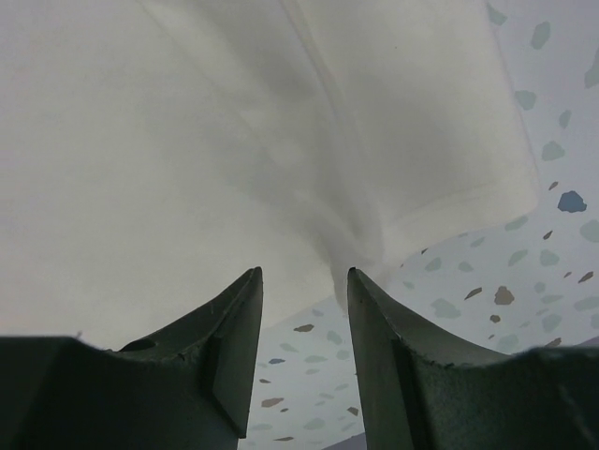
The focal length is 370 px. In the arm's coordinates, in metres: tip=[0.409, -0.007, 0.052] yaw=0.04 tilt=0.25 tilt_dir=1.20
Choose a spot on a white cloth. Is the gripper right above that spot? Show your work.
White cloth: pixel (192, 142)
Where the gripper would land: (296, 217)
Gap right in the picture: about -0.042 m
Gap up in the picture: about 0.041 m
Picture right, in the arm's axes = (cos(yaw), sin(yaw)) = (cos(0.04), sin(0.04)) = (0.999, 0.040)
Picture up, in the arm's axes = (-sin(yaw), cos(yaw)) = (-0.040, 0.999)
Move = gap right * picture right + gap up * picture up = -0.042 * (0.999, 0.040) + 0.041 * (-0.040, 0.999) = (-0.044, 0.039) m
Target = tip + move = (0.409, -0.007) + (-0.044, 0.039) = (0.365, 0.032) m
Length of the move = sqrt((-0.044)^2 + 0.039^2) = 0.059 m
Lined up (within 0.02 m)? 0.059 >= 0.02, so no
